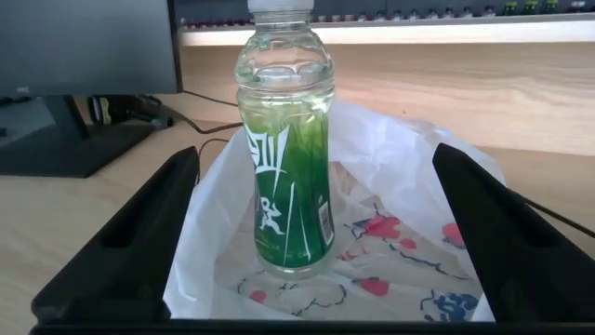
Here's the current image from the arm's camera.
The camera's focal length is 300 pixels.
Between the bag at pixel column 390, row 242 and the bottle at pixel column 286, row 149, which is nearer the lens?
The bottle.

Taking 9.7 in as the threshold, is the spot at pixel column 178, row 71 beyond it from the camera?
Yes.

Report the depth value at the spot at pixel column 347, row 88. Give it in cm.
Around 49.0 cm.

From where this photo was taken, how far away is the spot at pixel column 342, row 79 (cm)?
Around 48.5 cm.

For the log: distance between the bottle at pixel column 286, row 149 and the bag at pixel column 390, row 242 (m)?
Around 0.161 m.

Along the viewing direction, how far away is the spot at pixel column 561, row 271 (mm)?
Around 67 mm.

